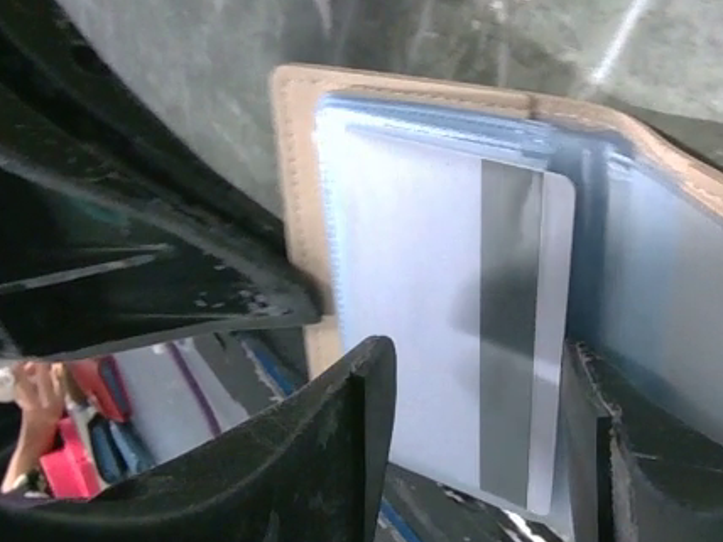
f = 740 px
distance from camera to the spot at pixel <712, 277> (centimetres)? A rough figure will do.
11 cm
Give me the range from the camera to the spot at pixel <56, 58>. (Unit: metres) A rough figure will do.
0.19 m
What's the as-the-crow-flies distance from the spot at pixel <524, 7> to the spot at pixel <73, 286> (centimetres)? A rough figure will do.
13 cm
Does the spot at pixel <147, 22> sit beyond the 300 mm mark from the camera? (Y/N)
Y
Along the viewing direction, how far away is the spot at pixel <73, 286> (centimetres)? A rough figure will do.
21 cm
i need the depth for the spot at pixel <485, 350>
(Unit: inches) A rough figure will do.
6 in
